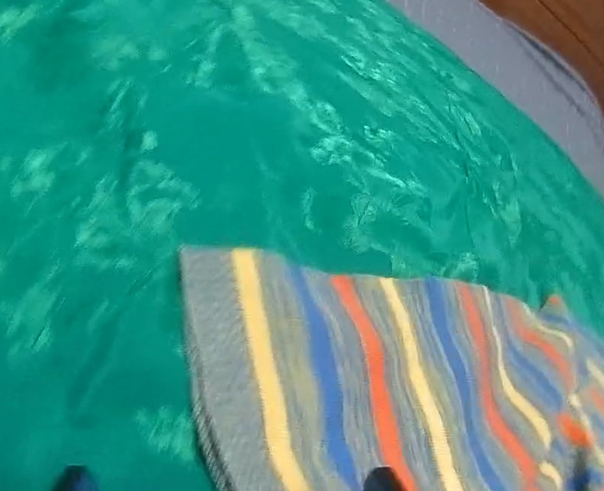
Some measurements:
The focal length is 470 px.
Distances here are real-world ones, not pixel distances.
**Question:** Compute the norm of the vector from pixel 35,330 to pixel 16,448.
**Answer:** approx 1.4 inches

**Question:** Compute the norm of the vector from pixel 546,235 to pixel 262,116.
**Answer:** approx 13.4 inches

**Question:** Compute the norm of the vector from pixel 408,484 to pixel 340,146.
**Answer:** approx 7.8 inches

**Question:** Pixel 340,146 or pixel 440,299: which one is farther away from the camera?
**Answer:** Pixel 340,146 sits farther back.

